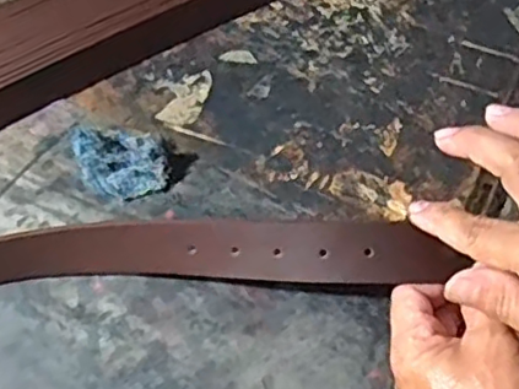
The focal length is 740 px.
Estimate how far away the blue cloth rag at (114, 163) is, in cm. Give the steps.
Endpoints: (75, 162), (169, 162)
Physical size ≈ 6.1 cm
Size in pixels = 169 − 75 = 94 px
Distance from the camera = focal length × physical size / size in pixels = 740 × 6.1 / 94 = 48.0 cm
